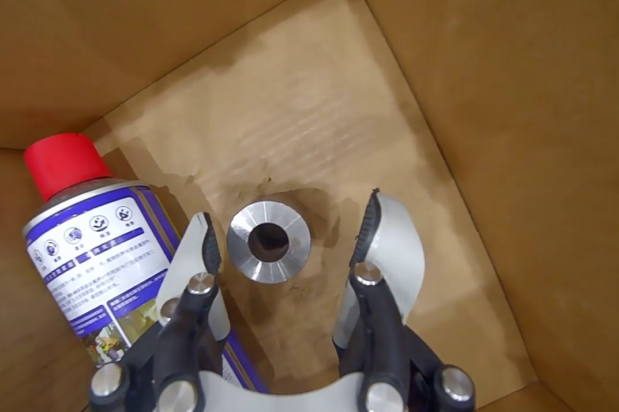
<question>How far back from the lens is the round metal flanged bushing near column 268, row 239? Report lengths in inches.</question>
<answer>5.0 inches from the camera.</answer>
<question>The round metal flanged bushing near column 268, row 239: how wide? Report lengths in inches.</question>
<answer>It measures about 1.5 inches.</answer>
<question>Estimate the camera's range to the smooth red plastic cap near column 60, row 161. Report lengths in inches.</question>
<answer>It's 5.0 inches away.</answer>
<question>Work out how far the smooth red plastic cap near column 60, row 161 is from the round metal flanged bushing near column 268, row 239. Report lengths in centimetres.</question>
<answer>Approximately 10.6 centimetres.</answer>
